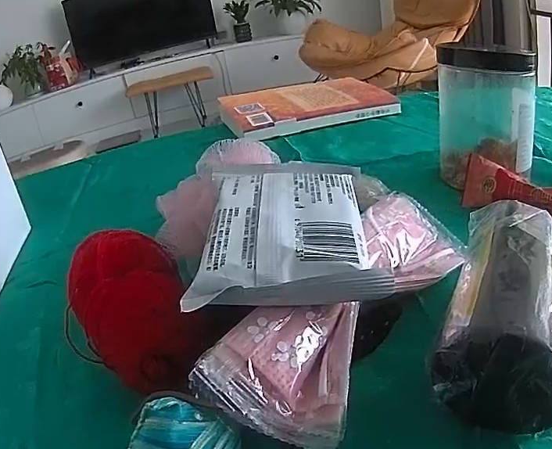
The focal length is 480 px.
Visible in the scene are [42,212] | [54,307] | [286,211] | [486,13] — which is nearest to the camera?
[286,211]

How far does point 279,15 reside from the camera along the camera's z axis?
8.972ft

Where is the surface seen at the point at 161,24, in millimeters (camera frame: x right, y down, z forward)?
(-658, -1236, 2689)

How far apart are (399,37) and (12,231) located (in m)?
1.774

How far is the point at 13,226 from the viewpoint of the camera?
1.327 feet

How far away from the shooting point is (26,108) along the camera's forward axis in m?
2.603

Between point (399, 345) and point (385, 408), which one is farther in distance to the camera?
point (399, 345)

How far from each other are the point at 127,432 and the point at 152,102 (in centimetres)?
267.7

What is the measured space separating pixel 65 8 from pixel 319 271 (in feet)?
9.824

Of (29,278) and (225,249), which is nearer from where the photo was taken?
(225,249)

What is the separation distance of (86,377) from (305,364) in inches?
5.25

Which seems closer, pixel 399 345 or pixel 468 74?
pixel 399 345

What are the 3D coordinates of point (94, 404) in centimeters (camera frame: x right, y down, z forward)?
(-9.3, 8.9, 22.1)

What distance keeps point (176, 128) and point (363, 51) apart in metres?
1.154

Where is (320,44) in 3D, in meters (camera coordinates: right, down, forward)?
(0.211, -0.850, 2.150)

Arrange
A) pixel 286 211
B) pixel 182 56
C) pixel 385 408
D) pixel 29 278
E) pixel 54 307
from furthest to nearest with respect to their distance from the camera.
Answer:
pixel 182 56 > pixel 29 278 > pixel 54 307 > pixel 286 211 > pixel 385 408

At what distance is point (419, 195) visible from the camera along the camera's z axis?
0.379 m

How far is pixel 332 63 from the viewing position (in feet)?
6.639

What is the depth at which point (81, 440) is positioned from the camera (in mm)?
200

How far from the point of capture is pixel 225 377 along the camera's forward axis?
6.66 inches

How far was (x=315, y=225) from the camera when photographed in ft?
0.708

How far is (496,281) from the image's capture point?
7.22 inches

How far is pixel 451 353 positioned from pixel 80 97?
2872 millimetres
